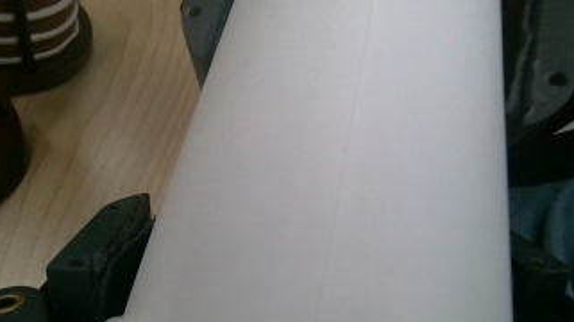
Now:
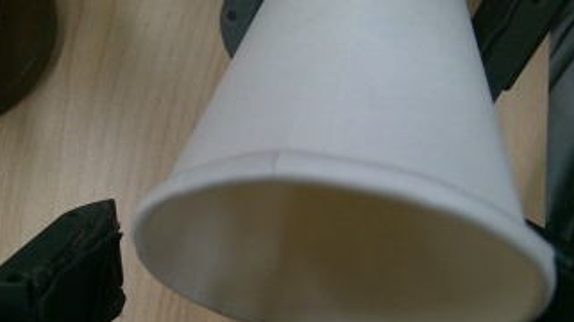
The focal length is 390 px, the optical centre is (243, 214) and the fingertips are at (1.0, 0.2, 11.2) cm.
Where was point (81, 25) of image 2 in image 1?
[43, 163]
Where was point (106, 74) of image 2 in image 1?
[59, 203]
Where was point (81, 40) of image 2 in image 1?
[41, 174]
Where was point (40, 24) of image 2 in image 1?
[8, 157]
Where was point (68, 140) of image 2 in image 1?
[11, 258]
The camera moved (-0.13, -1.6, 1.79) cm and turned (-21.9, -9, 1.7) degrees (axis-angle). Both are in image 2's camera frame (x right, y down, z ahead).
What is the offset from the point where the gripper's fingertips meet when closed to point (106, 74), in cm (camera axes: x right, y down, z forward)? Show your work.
Same point in image 1: (59, 203)
Lens distortion: small
Without the rotation = (59, 203) rotated by (21.9, 9, -1.7) degrees = (115, 55)
Parallax in y = 55 - 74 = -19 px
Pixels from centre = 55 - 214 = -159 px
Depth = (focal length * move down - pixels from centre * move ahead) / parallax = (390 * (-1.6) - (-159) * 1.79) / (-19) = (-624 - (-284.61)) / (-19) = -339.39 / (-19) = 17.9 cm
Right of the camera = (x - centre x) * depth / focal length = (106 - 243) * 17.9 / 390 = -6.3 cm
Down from the camera = (y - centre y) * depth / focal length = (74 - 214) * 17.9 / 390 = -6.4 cm
Offset = (right, down, depth) - fingertips = (-6.3, -6.4, 17.9) - (1.0, 0.2, 11.2) = (-7.3, -6.6, 6.7) cm
Between the fingers? no
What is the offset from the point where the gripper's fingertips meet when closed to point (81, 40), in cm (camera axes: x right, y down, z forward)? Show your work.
Same point in image 1: (41, 174)
Lens distortion: small, but the point shifts too little to triangulate reliably
Depth ≈ 18.7 cm
Right of the camera ≈ -7.8 cm
Down from the camera ≈ -8.5 cm
Offset = (right, down, depth) - fingertips = (-7.8, -8.5, 18.7) - (1.0, 0.2, 11.2) = (-8.8, -8.7, 7.5) cm
Between the fingers? no
